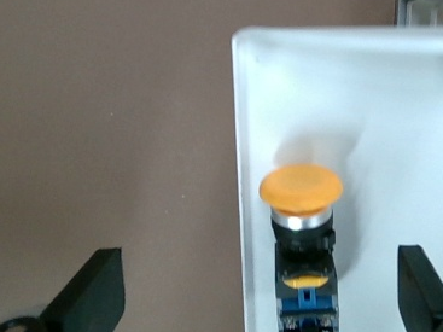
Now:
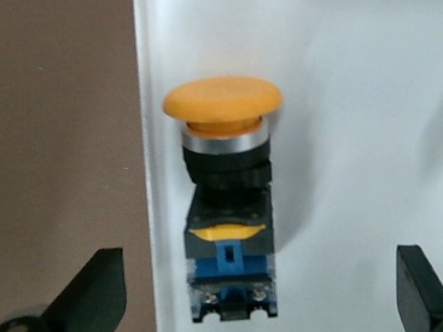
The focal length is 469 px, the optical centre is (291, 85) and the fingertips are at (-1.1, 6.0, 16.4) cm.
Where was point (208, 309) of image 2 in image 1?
out of view
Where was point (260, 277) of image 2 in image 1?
[327, 310]
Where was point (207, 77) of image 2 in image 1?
[287, 166]
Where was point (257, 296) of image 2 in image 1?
[324, 323]
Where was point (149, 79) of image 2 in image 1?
[245, 167]
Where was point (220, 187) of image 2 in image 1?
[300, 250]
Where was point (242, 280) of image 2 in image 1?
[315, 312]
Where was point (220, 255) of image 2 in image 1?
[300, 296]
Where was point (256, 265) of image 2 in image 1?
[325, 302]
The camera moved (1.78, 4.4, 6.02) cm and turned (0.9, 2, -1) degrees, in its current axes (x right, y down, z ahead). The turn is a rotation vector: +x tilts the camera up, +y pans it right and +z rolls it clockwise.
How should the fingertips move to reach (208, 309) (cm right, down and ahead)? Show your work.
In image 1: out of view, so can't triangulate
Estimated depth ~ 15.2 cm
Right of the camera = (x - centre x) * depth / focal length = (208 - 291) * 15.2 / 469 = -2.7 cm
Down from the camera = (y - centre y) * depth / focal length = (309 - 85) * 15.2 / 469 = 7.3 cm
From the fingertips = (right, down, depth) - fingertips = (-2.7, 7.3, 15.2) - (-1.1, 6.0, 16.4) = (-1.6, 1.3, -1.2) cm
Between the fingers? maybe
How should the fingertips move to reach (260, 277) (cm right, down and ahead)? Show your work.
In image 1: (327, 310)
Lens distortion: small
With the camera's turn undone = (327, 310) rotated by (-0.9, -2, 1) degrees = (307, 319)
Disparity in x = 307 - 260 = 47 px
Pixels from centre = 307 - 291 = 16 px
Depth = (focal length * move right - pixels from centre * move ahead) / disparity = (469 * 1.78 - 16 * 6.02) / 47 = (834.82 - 96.32) / 47 = 738.5 / 47 = 15.7 cm
Right of the camera = (x - centre x) * depth / focal length = (260 - 291) * 15.7 / 469 = -1.0 cm
Down from the camera = (y - centre y) * depth / focal length = (277 - 85) * 15.7 / 469 = 6.4 cm
From the fingertips = (right, down, depth) - fingertips = (-1.0, 6.4, 15.7) - (-1.1, 6.0, 16.4) = (0.1, 0.4, -0.7) cm
Between the fingers? yes
